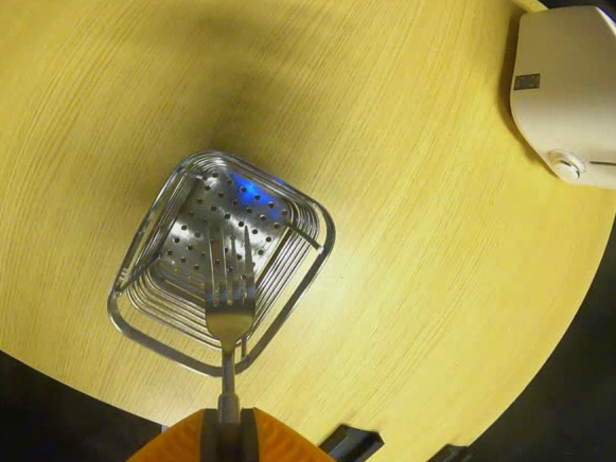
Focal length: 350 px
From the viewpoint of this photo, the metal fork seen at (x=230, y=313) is 6.1 inches away.
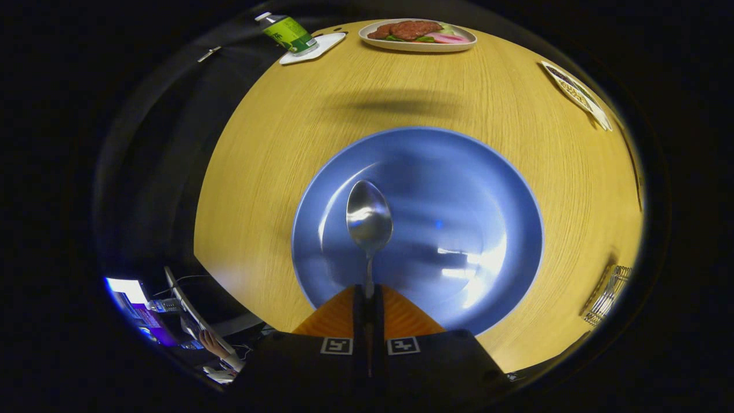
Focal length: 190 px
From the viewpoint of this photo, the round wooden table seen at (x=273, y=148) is 8.7 inches away.
